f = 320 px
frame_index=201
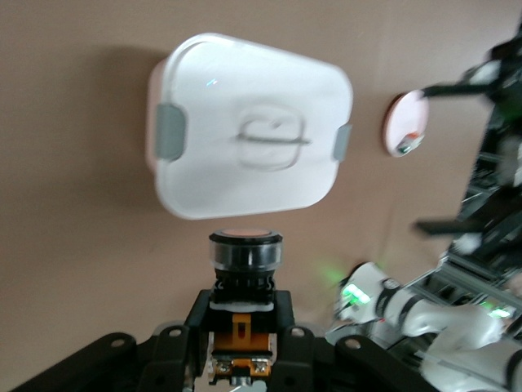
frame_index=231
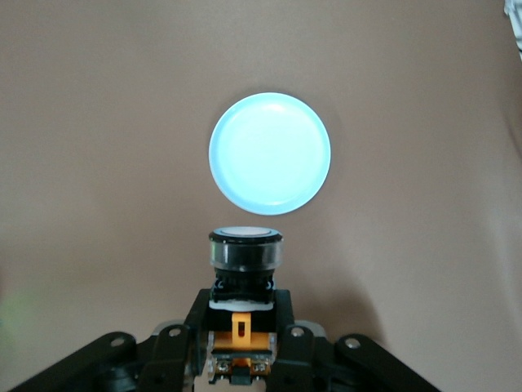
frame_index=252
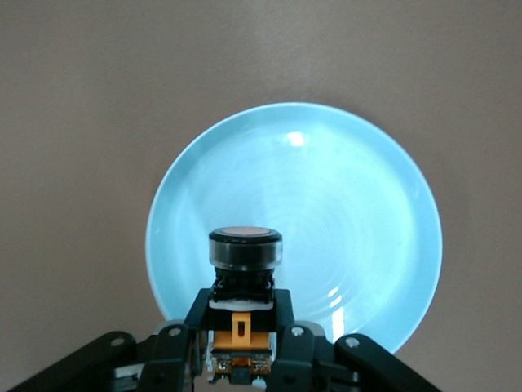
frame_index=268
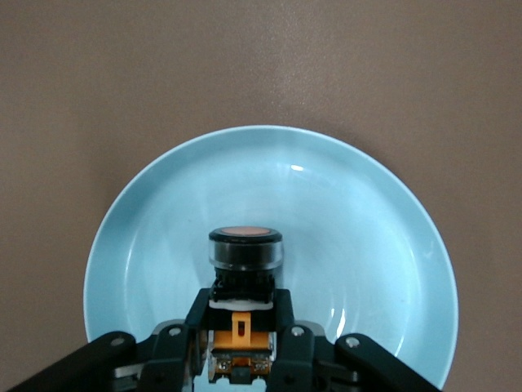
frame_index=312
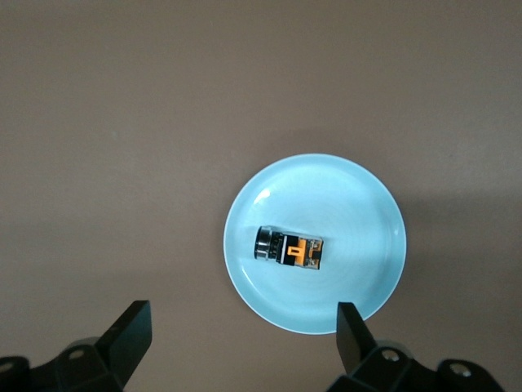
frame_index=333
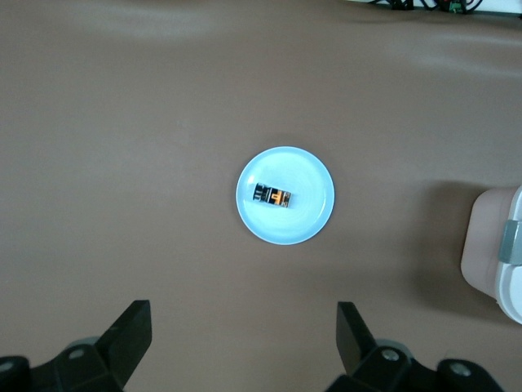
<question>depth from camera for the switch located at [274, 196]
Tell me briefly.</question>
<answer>Seen from the camera, the switch located at [274, 196] lies at a depth of 583 mm.</answer>
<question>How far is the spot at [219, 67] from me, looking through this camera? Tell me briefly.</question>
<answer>In camera coordinates, the spot at [219, 67] has a depth of 617 mm.</answer>
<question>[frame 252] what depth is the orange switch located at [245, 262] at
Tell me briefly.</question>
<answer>Measured from the camera, the orange switch located at [245, 262] is 137 mm away.</answer>
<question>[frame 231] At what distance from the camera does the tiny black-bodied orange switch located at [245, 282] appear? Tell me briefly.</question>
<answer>The depth of the tiny black-bodied orange switch located at [245, 282] is 139 mm.</answer>
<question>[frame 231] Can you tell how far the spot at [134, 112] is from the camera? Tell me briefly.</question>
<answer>From where the picture was taken, the spot at [134, 112] is about 496 mm away.</answer>
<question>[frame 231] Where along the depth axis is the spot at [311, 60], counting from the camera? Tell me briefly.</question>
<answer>The range from the camera to the spot at [311, 60] is 470 mm.</answer>
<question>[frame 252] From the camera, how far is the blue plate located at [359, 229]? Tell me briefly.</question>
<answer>Along the camera's viewing axis, the blue plate located at [359, 229] is 209 mm out.</answer>
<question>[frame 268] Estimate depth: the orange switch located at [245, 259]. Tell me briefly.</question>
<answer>The distance between the lens and the orange switch located at [245, 259] is 136 mm.</answer>
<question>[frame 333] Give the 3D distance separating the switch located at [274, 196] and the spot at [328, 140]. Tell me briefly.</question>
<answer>The estimated distance from the spot at [328, 140] to the switch located at [274, 196] is 156 mm.</answer>
